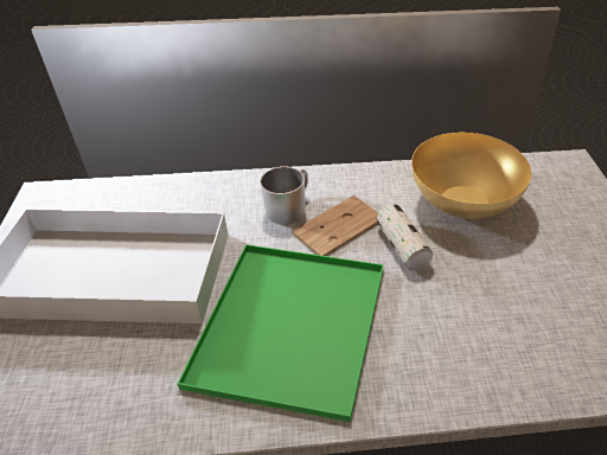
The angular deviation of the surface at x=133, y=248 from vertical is 90 degrees.
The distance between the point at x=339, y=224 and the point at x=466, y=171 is 30.3 cm.
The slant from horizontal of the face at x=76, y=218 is 90 degrees.
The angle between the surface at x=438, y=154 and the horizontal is 60 degrees.
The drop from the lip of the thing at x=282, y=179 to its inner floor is 7.4 cm.
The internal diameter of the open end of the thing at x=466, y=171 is 22.5 cm.
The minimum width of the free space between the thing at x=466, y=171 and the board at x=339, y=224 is 8.6 cm.
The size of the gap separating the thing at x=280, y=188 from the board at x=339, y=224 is 2.0 cm.
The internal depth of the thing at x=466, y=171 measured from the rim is 9.1 cm.
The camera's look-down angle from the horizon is 43 degrees.
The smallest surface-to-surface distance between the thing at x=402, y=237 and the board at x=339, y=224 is 0.7 cm.
